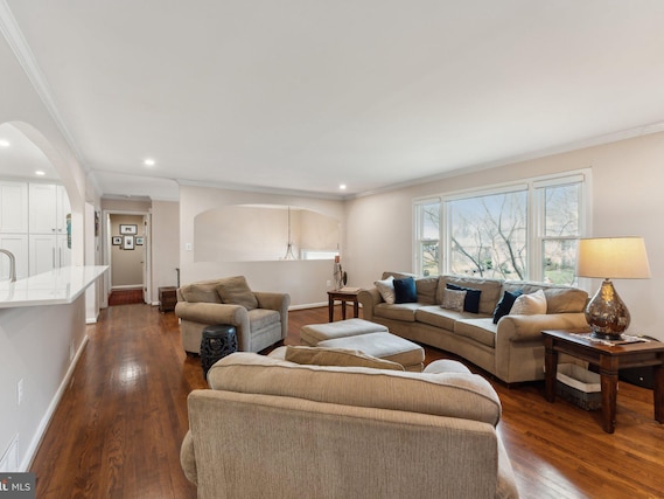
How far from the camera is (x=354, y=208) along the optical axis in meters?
6.70

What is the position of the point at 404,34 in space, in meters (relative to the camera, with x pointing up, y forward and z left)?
(1.10, 1.66, -0.37)

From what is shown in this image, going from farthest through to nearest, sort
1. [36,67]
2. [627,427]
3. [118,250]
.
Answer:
[118,250]
[627,427]
[36,67]

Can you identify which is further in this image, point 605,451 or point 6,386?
point 605,451

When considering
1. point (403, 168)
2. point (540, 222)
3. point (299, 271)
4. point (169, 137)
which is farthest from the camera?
point (299, 271)

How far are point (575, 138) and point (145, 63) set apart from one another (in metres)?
3.85

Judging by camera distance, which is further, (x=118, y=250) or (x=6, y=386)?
(x=118, y=250)

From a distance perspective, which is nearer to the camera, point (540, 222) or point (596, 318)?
point (596, 318)

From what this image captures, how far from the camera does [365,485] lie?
0.98 metres

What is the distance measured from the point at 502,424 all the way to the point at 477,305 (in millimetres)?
1723

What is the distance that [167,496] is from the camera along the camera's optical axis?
1.66 metres

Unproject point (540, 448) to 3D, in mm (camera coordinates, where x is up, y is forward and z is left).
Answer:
(-1242, 2047, -1306)

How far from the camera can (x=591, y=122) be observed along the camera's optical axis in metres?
2.88

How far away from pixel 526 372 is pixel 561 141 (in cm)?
237

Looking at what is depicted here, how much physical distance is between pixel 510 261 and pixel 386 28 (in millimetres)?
3533

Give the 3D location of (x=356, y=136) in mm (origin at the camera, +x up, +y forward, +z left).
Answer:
(1115, 3195, -239)

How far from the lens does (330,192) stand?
6434 mm

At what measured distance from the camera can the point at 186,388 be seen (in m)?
2.87

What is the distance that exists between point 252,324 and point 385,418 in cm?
288

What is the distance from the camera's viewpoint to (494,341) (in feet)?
9.83

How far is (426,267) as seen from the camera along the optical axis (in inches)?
210

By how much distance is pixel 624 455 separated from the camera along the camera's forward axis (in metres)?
1.98

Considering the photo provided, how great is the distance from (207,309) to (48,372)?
4.43 ft
